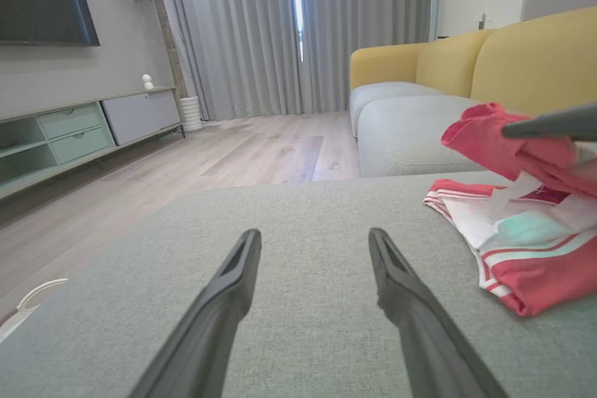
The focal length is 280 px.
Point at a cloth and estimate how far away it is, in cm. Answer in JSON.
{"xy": [557, 250], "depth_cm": 20.6}
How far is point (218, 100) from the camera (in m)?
3.592
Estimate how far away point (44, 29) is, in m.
1.635
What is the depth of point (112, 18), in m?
2.265
